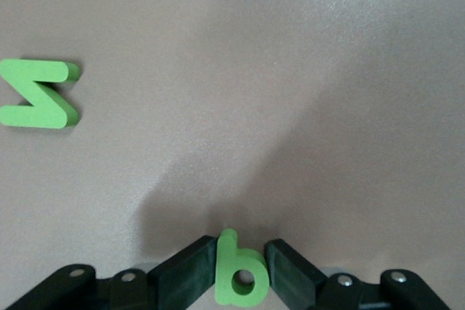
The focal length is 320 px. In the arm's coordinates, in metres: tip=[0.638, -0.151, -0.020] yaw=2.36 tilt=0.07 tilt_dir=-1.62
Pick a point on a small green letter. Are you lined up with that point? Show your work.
Small green letter: pixel (239, 284)
Spot straight below the gripper: (243, 255)
Gap right in the image ≈ 0.000 m
Gap up in the image ≈ -0.006 m
Image right, in the arm's axes = (cos(yaw), sin(yaw)) = (cos(2.36), sin(2.36)) = (-0.710, 0.704)
Image up, in the arm's axes = (-sin(yaw), cos(yaw)) = (-0.704, -0.710)
Move = gap right × image right + gap up × image up = 0.000 × (-0.710, 0.704) + (-0.006) × (-0.704, -0.710) = (0.004, 0.004) m
Target = tip + move = (0.638, -0.151) + (0.004, 0.004) = (0.642, -0.147) m
Distance to move = √(0.004² + 0.004²) = 0.006 m
Lined up (within 0.02 m)? 0.006 < 0.02, so yes
